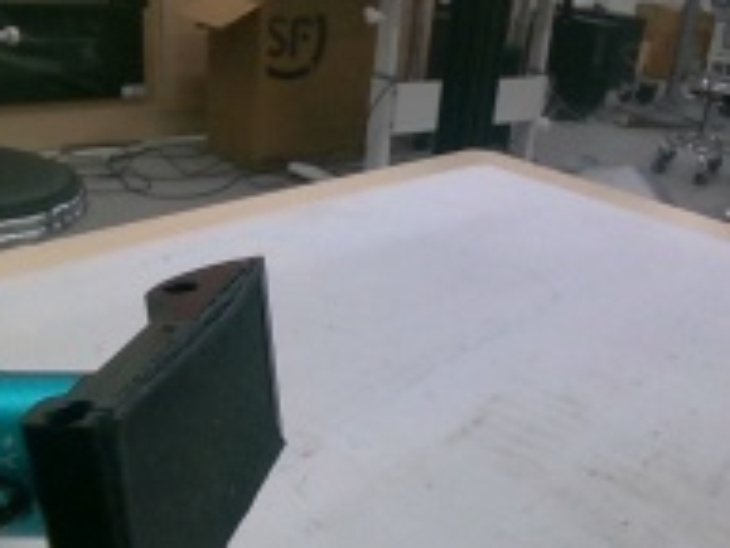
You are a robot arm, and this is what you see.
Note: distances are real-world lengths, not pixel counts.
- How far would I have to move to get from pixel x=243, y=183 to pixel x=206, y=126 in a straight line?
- 538 millimetres
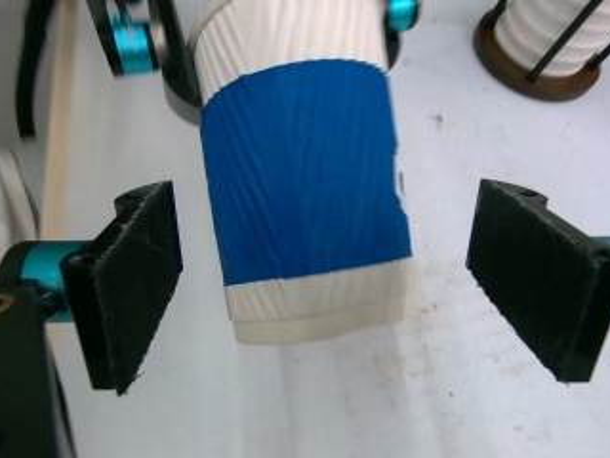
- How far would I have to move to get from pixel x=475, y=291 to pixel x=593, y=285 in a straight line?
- 191 millimetres
